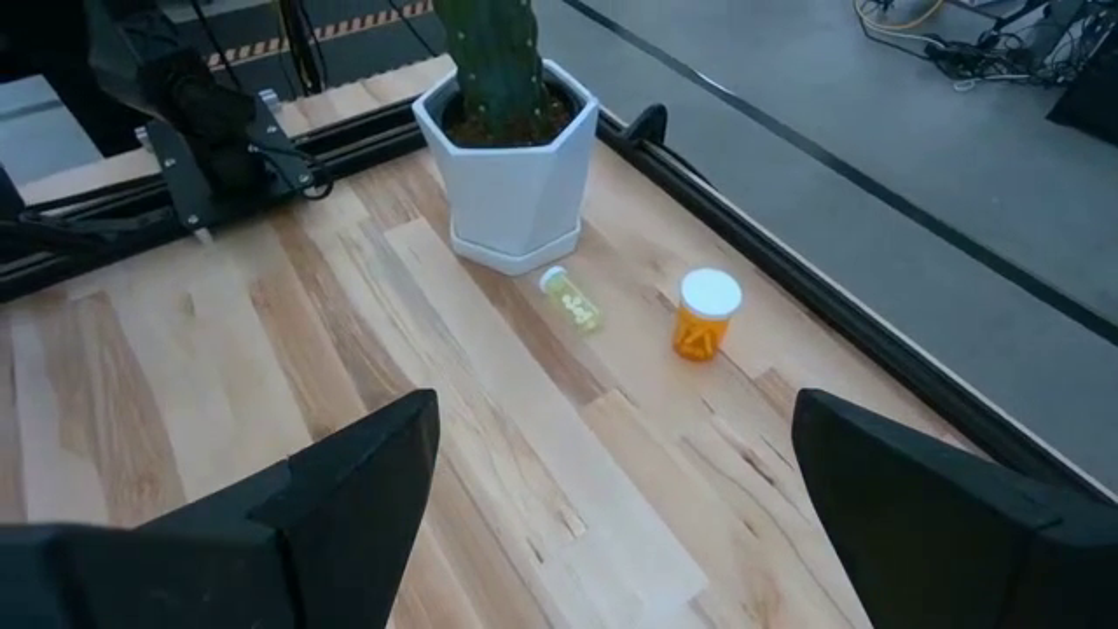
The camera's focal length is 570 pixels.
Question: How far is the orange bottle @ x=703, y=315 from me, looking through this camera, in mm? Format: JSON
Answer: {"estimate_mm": 415}

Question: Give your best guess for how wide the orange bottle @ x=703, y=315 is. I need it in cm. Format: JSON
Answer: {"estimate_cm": 3.9}

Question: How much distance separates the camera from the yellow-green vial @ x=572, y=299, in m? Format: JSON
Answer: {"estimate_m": 0.500}

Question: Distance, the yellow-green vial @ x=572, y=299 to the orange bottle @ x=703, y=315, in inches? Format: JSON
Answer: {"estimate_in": 5.0}

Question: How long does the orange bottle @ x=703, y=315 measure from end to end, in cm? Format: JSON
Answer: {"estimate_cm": 7.4}

